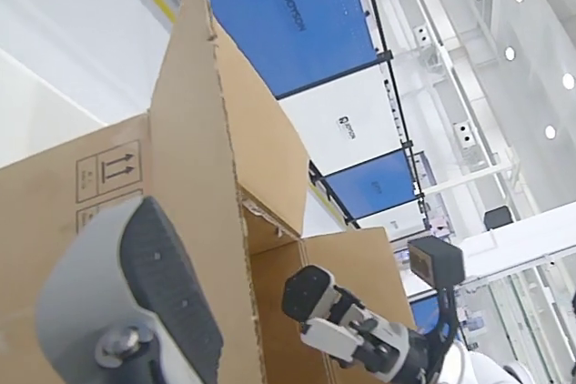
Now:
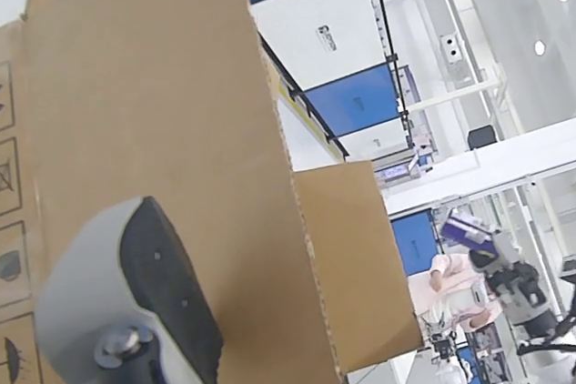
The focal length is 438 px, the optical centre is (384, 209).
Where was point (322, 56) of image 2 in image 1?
[342, 144]
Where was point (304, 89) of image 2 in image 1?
[324, 174]
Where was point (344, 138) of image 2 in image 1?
[362, 220]
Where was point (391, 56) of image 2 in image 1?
[407, 143]
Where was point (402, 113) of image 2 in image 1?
[419, 196]
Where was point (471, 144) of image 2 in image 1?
[488, 224]
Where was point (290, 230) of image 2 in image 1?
moved
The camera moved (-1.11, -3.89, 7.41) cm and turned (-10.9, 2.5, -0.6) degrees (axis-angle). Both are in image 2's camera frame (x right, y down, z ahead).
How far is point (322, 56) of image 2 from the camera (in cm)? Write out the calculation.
In image 1: (342, 144)
Lens distortion: small
Corrected for the turn = (342, 144) rotated by (10.9, -2.5, 0.6) degrees = (321, 54)
Parallax in y = 54 - 56 = -2 px, too small to triangulate
Estimated depth ≈ 384.4 cm
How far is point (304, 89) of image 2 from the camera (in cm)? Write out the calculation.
In image 1: (324, 174)
Lens distortion: small
Corrected for the turn = (324, 174) rotated by (10.9, -2.5, 0.6) degrees = (303, 86)
Parallax in y = 86 - 89 = -3 px, too small to triangulate
Estimated depth ≈ 426.1 cm
